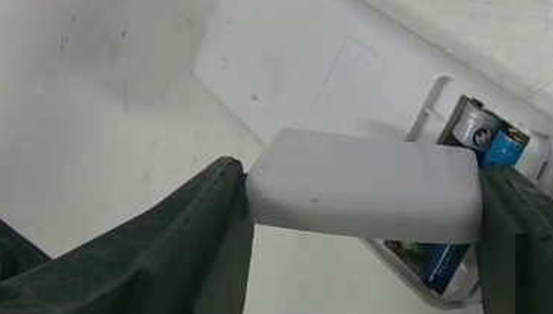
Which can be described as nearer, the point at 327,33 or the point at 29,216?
the point at 327,33

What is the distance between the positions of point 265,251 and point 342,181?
101 millimetres

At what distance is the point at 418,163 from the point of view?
143 millimetres

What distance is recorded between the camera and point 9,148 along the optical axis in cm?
42.0

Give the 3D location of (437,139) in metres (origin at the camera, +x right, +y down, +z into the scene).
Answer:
(0.040, -0.004, 0.159)

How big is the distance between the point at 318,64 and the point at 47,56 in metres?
0.25

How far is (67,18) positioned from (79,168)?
90 millimetres

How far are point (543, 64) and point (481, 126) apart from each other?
24mm

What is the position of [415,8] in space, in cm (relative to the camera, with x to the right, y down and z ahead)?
(4.1, -4.4, 18.8)

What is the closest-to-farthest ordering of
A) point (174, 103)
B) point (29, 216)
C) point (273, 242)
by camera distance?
point (273, 242) < point (174, 103) < point (29, 216)

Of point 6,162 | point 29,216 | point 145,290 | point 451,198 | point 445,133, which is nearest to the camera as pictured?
point 145,290

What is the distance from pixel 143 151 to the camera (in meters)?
0.30

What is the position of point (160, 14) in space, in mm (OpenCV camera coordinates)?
(-51, -64, 300)

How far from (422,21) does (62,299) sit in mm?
138

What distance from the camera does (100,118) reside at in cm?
33.4

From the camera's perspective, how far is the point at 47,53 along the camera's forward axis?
391 millimetres

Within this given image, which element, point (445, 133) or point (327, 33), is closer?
point (445, 133)

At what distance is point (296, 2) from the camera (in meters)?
0.20

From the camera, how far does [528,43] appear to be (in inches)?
6.24

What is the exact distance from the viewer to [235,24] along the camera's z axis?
0.737 ft

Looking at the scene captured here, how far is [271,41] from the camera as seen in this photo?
8.22 inches

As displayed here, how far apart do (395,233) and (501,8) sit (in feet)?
0.24

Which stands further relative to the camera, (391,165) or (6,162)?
(6,162)
